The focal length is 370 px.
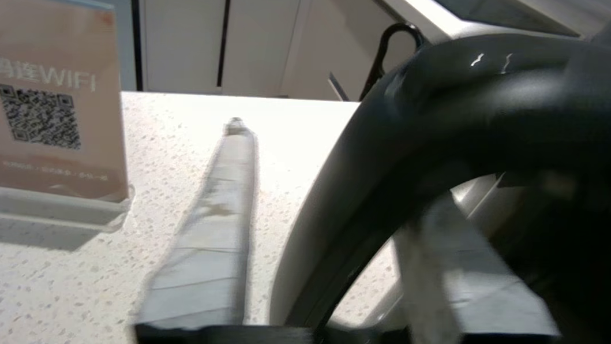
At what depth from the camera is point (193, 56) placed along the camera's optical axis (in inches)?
62.62

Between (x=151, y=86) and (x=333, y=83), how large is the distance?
84.5 centimetres

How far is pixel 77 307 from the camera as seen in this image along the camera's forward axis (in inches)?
8.69

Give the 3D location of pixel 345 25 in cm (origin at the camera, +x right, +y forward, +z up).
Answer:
(13.5, 129.6, 51.0)

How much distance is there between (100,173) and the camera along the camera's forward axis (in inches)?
10.21

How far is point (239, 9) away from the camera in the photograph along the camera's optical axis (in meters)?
1.499

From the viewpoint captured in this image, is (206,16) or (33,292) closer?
(33,292)

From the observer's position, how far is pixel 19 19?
19.3 centimetres

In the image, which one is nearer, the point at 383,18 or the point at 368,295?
the point at 368,295

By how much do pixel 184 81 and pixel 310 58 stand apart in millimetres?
585

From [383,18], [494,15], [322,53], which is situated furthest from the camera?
[322,53]

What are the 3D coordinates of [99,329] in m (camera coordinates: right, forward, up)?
(-0.125, 0.215, -0.095)

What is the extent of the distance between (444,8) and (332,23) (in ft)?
1.863

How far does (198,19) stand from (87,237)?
1.429 metres

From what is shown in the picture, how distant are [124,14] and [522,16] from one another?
4.313 ft

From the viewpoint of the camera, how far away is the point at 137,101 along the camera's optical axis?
38.8 cm

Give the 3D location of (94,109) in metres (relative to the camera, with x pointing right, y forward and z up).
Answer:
(-0.135, 0.227, 0.040)

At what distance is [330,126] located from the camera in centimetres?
43.9

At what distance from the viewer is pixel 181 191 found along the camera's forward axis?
0.311 meters

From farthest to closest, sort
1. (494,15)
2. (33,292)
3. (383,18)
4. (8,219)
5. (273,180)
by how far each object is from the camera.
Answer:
(383,18), (494,15), (273,180), (8,219), (33,292)

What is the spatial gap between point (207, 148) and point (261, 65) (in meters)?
1.447

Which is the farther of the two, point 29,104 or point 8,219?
point 8,219

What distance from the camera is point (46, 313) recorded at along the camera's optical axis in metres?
0.214
